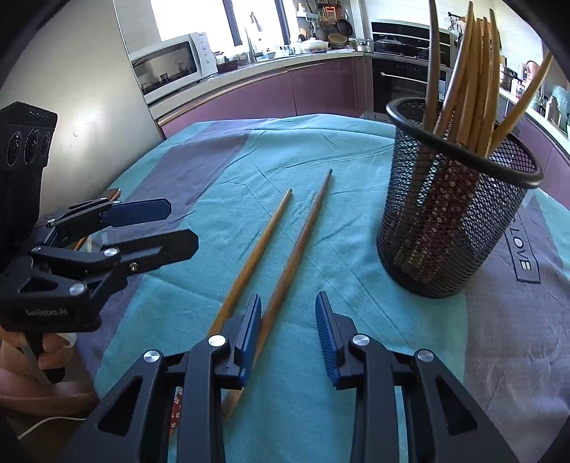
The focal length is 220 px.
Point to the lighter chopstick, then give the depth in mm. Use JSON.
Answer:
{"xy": [254, 256], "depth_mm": 154}

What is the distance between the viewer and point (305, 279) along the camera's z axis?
0.462 ft

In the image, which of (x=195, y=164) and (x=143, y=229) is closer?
(x=143, y=229)

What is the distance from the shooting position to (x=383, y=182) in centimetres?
18.6

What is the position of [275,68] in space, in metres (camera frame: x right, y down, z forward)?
(-0.050, -0.824, 0.763)

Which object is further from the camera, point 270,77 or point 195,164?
point 270,77

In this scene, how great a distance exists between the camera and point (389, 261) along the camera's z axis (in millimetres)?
130

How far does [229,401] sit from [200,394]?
2.55 inches

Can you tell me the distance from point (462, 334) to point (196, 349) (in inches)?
5.72

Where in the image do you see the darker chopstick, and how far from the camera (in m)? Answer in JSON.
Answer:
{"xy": [297, 249], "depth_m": 0.152}

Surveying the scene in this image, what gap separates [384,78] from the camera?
1.578 m

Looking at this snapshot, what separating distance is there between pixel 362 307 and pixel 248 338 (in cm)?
7.4

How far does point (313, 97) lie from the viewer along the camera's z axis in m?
1.120

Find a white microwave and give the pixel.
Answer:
[171,65]

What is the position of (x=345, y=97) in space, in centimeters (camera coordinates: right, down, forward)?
(51.5, -130.4, 154.2)

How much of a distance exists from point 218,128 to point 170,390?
0.431 meters

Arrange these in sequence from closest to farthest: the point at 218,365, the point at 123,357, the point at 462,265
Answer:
the point at 218,365
the point at 462,265
the point at 123,357

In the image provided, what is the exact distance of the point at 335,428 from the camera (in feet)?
0.269

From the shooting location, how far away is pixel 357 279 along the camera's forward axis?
13.4cm

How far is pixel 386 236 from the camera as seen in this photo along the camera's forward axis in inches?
5.15
